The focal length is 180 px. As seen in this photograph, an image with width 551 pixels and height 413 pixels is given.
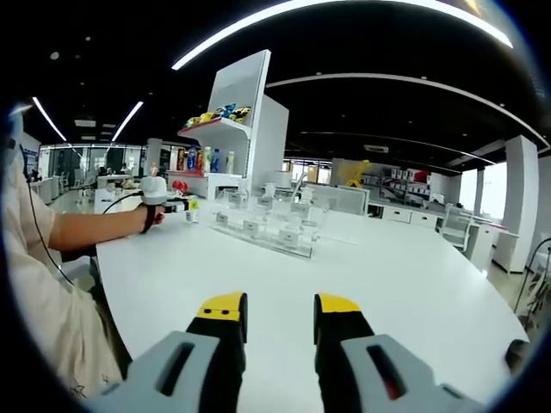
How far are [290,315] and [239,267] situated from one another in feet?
0.509

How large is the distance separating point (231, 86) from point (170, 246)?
1.608m

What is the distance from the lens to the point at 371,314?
8.35 inches

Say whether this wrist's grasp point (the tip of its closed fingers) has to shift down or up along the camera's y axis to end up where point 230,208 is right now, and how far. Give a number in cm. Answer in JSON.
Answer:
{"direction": "up", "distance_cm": 5.0}

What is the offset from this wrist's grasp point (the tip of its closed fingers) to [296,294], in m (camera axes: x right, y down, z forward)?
(0.011, 0.084, 0.136)

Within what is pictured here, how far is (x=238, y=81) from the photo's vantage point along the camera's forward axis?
1.322 meters

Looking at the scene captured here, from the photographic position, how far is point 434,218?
5.699ft

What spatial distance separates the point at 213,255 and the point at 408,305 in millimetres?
396

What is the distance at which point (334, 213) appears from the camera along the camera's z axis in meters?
1.049

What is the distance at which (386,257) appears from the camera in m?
0.432

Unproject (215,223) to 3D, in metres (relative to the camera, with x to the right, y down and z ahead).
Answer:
(-0.206, 0.051, 0.533)

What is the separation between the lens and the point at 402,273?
33.7 cm

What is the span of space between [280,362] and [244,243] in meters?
0.341

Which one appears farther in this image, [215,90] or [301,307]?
[215,90]

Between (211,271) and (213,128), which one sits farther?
(213,128)

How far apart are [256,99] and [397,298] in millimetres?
1470

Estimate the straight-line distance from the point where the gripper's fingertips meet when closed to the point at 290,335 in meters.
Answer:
0.109

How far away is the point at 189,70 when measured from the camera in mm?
2270

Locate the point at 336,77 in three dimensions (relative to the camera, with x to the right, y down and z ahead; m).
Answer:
(0.863, -2.091, 2.278)

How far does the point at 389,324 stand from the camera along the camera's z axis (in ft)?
0.600

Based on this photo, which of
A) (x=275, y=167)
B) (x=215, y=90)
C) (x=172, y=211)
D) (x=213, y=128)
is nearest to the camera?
(x=172, y=211)

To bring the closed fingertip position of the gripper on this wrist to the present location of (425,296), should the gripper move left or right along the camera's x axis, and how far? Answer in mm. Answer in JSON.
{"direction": "right", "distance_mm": 263}

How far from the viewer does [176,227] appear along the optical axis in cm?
49.6

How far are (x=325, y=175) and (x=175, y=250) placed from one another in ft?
17.577

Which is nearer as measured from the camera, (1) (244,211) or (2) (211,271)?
(2) (211,271)

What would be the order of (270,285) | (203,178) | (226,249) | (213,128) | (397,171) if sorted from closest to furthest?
(270,285) → (226,249) → (203,178) → (213,128) → (397,171)

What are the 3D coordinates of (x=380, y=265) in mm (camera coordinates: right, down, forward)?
(238, 143, 382)
